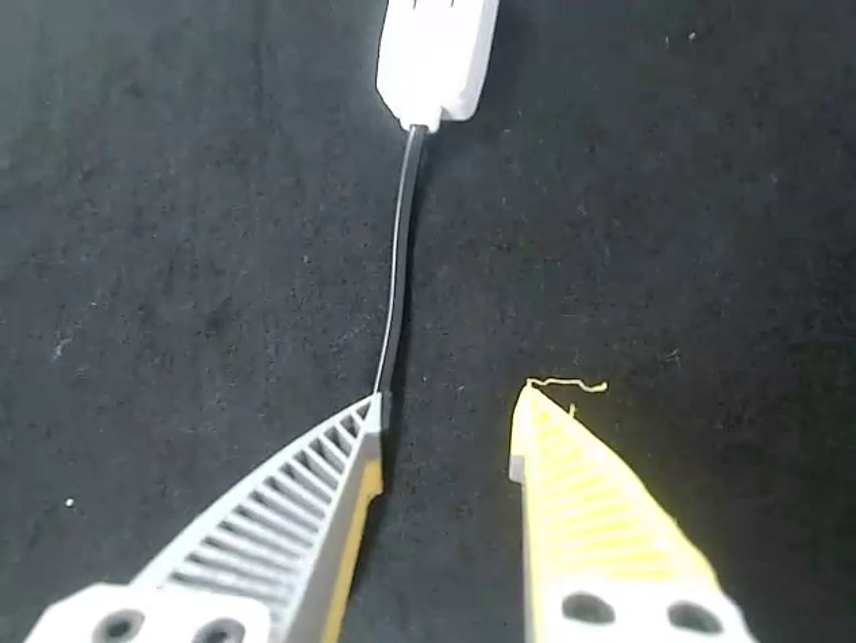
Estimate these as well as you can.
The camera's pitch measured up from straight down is 23°.
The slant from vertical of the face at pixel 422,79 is 69°.
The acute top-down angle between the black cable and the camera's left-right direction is 81°.
